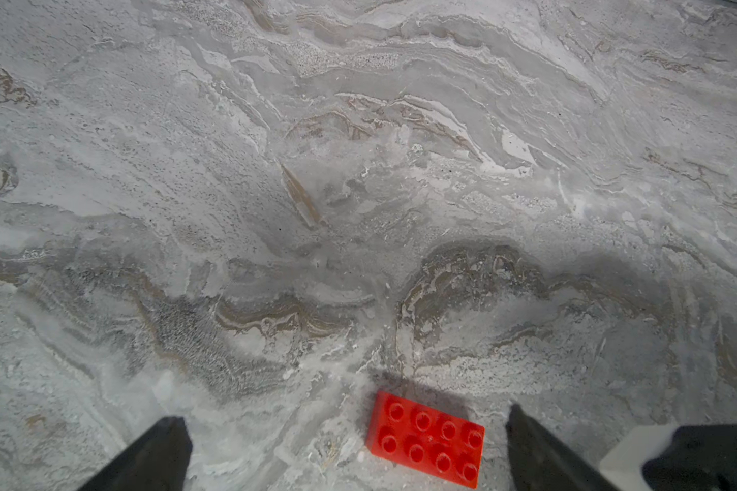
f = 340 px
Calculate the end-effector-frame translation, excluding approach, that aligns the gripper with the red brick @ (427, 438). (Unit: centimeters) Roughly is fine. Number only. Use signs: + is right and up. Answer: (5, -9)
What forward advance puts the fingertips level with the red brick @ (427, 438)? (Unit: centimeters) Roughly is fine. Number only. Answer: 7
